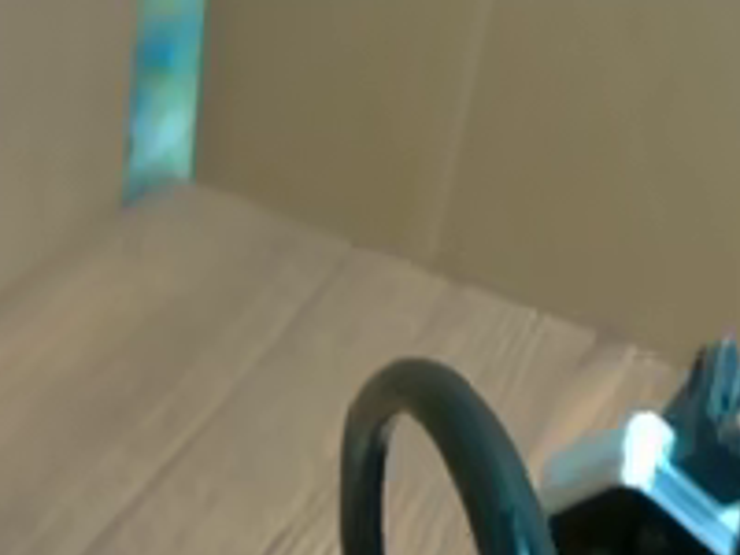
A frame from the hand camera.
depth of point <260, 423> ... 80.9cm
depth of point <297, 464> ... 78.3cm
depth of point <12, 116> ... 82.5cm
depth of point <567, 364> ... 92.7cm
